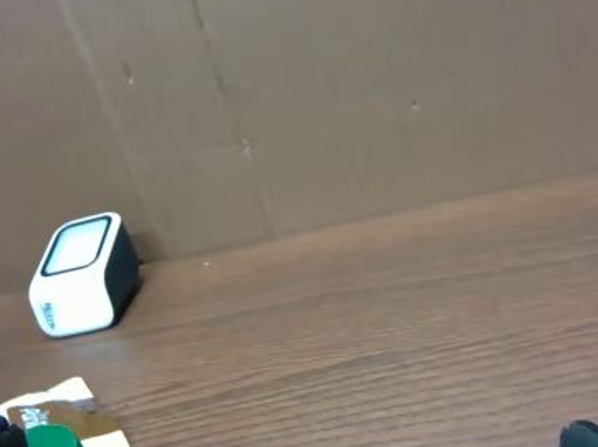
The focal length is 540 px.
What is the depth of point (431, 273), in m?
0.483
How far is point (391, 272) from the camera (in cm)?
50.6
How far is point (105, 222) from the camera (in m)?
0.610
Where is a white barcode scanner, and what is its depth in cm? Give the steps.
Position in the image: (83, 285)
Edges: (29, 289), (137, 262)
Apparent size = √((137 - 29)² + (289 - 262)²) = 111 px
True size ≈ 11.8 cm
Depth = focal length × true size / apparent size = 540 × 11.8 / 111 = 57.4 cm
